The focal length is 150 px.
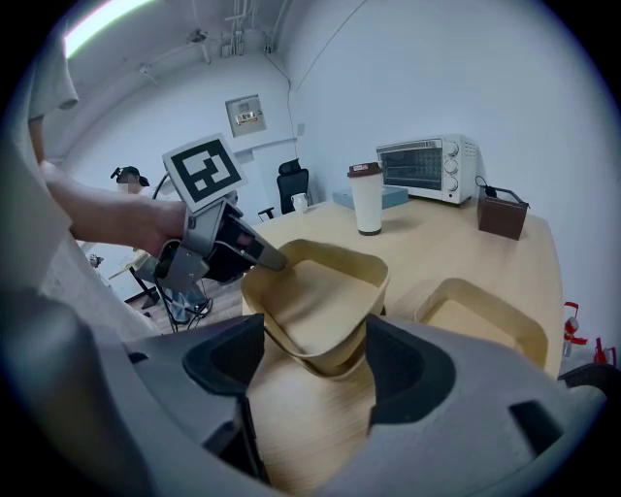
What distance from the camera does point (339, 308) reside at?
133 millimetres

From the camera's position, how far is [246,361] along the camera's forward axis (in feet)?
0.213

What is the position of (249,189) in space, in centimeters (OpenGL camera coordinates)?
(-93.3, 81.5, -203.2)

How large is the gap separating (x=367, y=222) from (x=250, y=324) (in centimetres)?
37.4

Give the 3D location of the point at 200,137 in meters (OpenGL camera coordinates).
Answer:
(-1.530, 1.464, -1.446)

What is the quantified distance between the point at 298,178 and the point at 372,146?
1.053 meters

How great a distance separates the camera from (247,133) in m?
1.678

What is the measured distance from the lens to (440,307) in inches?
6.27

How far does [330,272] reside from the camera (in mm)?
158

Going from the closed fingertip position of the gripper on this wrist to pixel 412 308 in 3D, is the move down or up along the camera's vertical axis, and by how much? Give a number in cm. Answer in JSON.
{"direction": "down", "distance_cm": 4.2}

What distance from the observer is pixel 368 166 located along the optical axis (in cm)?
30.3

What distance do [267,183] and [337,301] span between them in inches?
90.10

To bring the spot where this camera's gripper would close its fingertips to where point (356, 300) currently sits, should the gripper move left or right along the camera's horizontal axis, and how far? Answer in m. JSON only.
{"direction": "right", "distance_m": 0.050}

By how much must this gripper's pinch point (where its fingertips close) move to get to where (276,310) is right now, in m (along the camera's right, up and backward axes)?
(-0.035, -0.024, -0.052)

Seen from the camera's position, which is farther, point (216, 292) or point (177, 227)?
point (216, 292)

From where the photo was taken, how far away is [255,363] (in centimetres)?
7.3

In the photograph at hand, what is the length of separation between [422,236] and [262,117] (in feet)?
8.012

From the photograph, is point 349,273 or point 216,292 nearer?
point 349,273

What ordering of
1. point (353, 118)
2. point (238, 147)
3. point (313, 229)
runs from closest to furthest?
point (313, 229), point (353, 118), point (238, 147)

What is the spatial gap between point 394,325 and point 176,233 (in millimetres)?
183

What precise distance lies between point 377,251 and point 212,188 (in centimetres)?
32.9

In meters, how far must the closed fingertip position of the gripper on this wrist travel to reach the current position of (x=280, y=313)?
0.055

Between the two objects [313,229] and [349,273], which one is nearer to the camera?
[349,273]

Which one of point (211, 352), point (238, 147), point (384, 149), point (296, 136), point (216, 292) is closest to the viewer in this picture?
point (211, 352)

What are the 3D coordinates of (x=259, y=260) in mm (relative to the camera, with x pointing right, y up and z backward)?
(-63, -20, -171)

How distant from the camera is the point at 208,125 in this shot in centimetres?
142.2

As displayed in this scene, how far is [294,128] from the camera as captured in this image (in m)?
1.845
